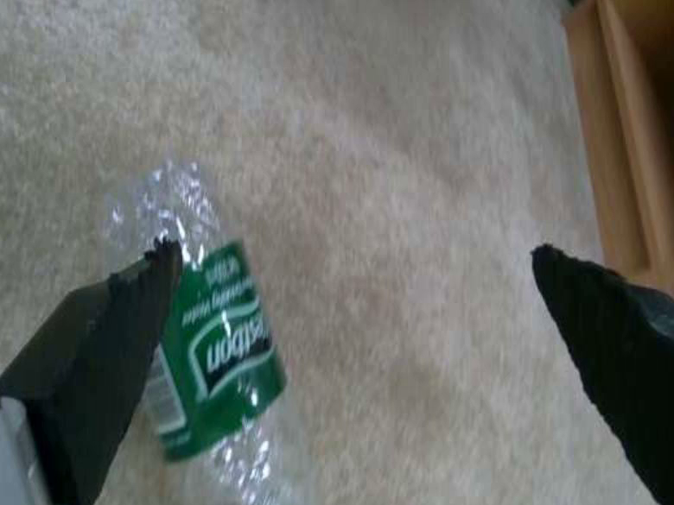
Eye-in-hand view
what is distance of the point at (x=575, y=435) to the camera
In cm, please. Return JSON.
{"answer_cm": 44.9}
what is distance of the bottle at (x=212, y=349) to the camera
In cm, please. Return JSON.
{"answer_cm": 16.3}
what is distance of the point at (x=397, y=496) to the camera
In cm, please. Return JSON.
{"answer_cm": 28.0}
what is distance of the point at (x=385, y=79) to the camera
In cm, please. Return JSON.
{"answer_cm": 38.3}
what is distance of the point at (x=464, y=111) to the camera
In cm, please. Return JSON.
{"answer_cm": 46.1}
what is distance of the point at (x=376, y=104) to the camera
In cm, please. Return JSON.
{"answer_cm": 36.6}
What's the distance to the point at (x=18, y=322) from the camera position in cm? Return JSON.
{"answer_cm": 17.3}
